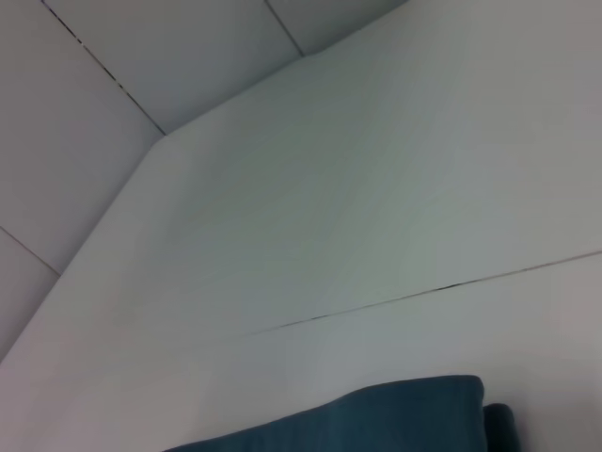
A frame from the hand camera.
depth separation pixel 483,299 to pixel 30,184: 59.6 centimetres
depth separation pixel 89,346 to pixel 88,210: 35.3 centimetres
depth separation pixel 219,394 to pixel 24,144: 50.0 centimetres
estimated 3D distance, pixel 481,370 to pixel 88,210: 86.9 centimetres
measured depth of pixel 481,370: 32.4 centimetres
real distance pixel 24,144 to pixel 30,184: 6.7 centimetres
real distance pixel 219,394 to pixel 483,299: 22.4 centimetres
